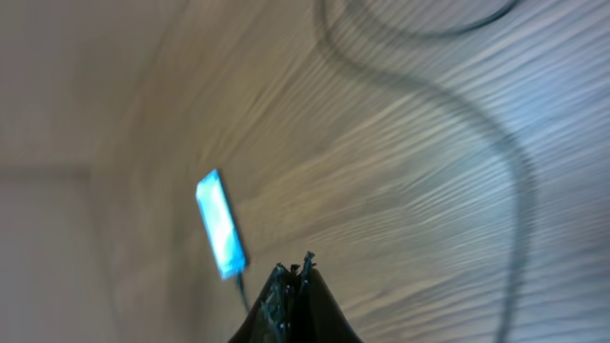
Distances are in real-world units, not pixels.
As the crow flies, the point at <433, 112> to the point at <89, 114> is 79.8 centimeters.
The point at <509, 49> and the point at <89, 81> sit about 74.5 centimeters from each other.
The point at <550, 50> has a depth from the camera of 21.7 centimeters.
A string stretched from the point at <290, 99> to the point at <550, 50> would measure 25.4 centimeters.
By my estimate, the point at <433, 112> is 27.2 centimeters from the camera.
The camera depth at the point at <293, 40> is 37.7 centimeters.
